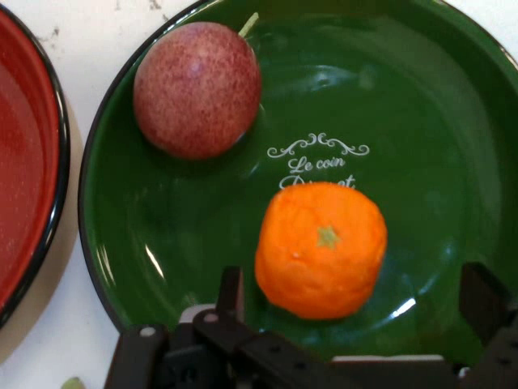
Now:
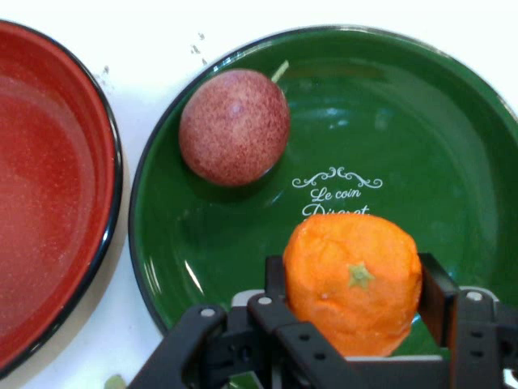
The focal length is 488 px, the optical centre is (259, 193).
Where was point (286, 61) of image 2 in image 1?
[255, 13]
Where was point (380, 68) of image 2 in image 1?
[364, 18]
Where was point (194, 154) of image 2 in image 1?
[149, 123]
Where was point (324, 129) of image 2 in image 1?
[302, 90]
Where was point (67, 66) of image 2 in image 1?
[4, 26]
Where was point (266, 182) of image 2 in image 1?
[238, 154]
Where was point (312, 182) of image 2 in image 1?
[290, 151]
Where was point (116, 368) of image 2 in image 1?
[74, 370]
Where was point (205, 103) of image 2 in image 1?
[159, 61]
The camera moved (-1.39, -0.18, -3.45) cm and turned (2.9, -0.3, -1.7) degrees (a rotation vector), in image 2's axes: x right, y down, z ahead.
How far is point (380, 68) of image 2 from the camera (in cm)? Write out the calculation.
In image 1: (364, 18)
Lens distortion: small
With the camera's turn undone = (364, 18) rotated by (-2.9, 0.3, 1.7) degrees = (370, 48)
Parallax in y = 48 − 68 = -20 px
Pixels from centre = 48 − 193 = -145 px
Depth = (focal length × move down − pixels from centre × move ahead) ÷ parallax = (488 × (-0.18) − (-145) × (-3.45)) ÷ (-20) = (-87.84 − 500.25) ÷ (-20) = -588.09 ÷ (-20) = 29.4 cm
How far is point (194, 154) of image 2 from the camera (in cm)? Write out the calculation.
In image 1: (149, 123)
Lens distortion: small
With the camera's turn undone = (149, 123) rotated by (-2.9, 0.3, 1.7) degrees = (154, 145)
Parallax in x = 154 − 194 = -40 px
Pixels from centre = 154 − 259 = -105 px
Depth = (focal length × move right − pixels from centre × move ahead) ÷ parallax = (488 × (-1.39) − (-105) × (-3.45)) ÷ (-40) = (-678.32 − 362.25) ÷ (-40) = -1040.57 ÷ (-40) = 26.0 cm
